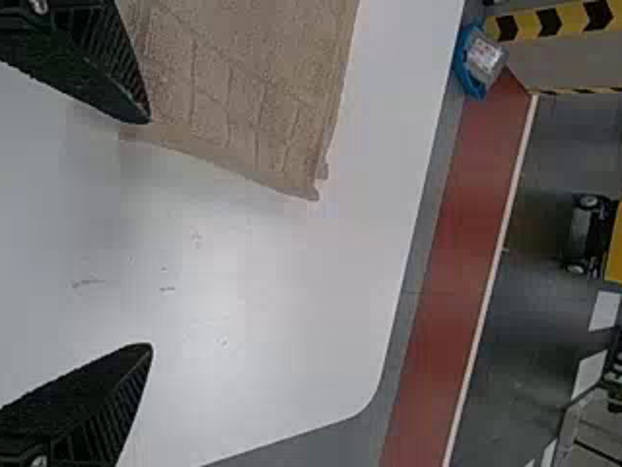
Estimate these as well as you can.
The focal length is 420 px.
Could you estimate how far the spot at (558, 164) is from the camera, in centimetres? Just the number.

329.0

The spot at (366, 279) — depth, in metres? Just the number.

0.417

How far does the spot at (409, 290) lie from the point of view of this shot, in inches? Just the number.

79.5

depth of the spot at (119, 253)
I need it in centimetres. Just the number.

24.7

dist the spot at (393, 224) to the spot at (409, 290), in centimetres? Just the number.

166.0

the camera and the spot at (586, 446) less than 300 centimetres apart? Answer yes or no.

No

